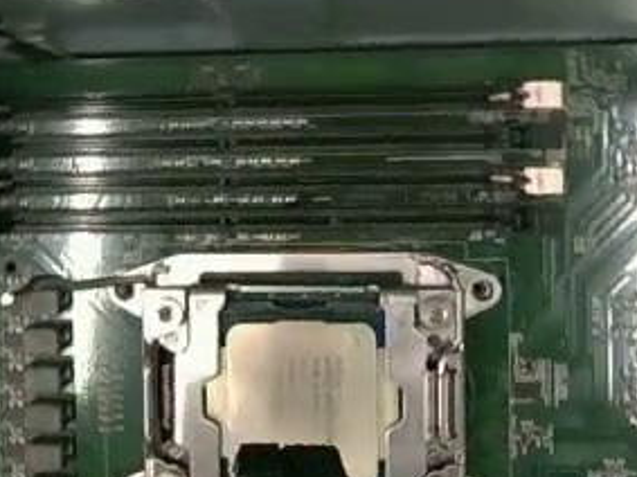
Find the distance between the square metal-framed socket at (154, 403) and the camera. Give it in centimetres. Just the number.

23.9

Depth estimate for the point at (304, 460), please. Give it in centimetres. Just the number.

15.4

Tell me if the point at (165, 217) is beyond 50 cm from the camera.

no

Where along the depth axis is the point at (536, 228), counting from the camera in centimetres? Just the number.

23.6

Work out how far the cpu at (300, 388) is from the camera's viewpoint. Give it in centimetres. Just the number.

23.7

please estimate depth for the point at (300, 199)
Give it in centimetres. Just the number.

23.8

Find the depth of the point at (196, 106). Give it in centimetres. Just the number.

23.5

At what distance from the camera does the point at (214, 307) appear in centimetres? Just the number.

23.6

